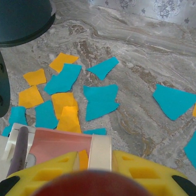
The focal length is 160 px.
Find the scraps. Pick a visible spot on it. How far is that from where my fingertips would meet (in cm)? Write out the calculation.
Where the fingertips would meet: pixel (95, 158), depth ≈ 9.3 cm
Scraps: pixel (100, 100), depth ≈ 31.4 cm
Forward = object depth - fingertip depth = 31.4 - 9.3 = 22.1 cm
Right of the fingertips ≈ 1.3 cm
Down from the fingertips ≈ -3.1 cm
Total distance = √(forward² + right² + down²) = √(22.1² + 1.3² + (-3.1)²) = 22.4 cm
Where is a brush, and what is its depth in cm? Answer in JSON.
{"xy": [100, 151], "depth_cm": 8.7}
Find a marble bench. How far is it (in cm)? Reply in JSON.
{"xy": [146, 49], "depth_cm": 38.2}
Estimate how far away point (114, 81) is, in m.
0.338
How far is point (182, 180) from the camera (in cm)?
5.9
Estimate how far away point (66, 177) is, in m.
0.064
